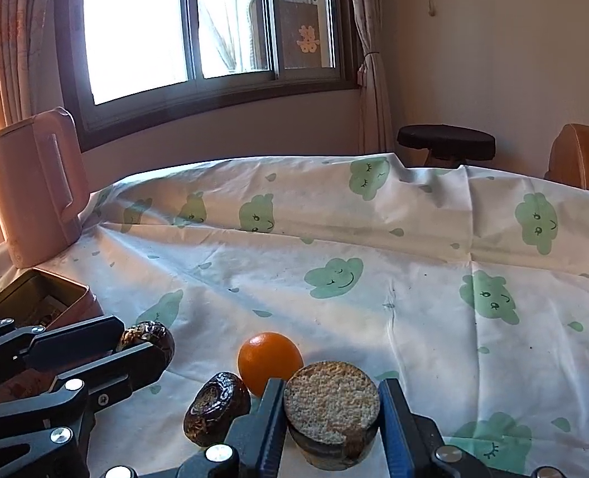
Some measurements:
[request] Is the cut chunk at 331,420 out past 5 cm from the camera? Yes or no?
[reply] Yes.
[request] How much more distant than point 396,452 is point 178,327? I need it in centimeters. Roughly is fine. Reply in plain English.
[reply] About 16 cm further away.
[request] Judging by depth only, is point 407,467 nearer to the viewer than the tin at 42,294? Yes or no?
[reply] Yes.
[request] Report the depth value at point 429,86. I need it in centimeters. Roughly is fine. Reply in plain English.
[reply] The camera is 212 cm from point 429,86.
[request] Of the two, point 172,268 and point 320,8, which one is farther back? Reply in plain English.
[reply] Point 320,8 is the more distant one.
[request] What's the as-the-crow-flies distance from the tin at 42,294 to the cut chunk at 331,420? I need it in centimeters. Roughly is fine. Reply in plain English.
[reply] Roughly 35 cm in a straight line.
